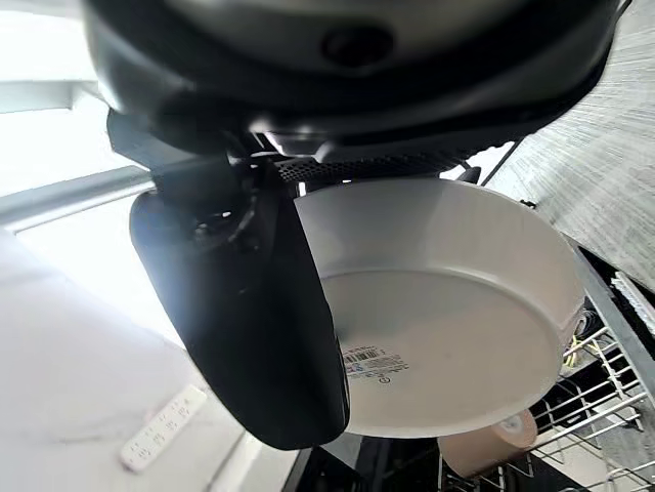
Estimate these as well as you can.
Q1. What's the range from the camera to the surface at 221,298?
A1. Around 6.4 cm.

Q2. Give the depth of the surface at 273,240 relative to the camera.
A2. Around 6.5 cm.

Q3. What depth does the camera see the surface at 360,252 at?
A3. Around 10.6 cm.

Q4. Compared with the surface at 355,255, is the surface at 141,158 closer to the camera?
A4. Yes.

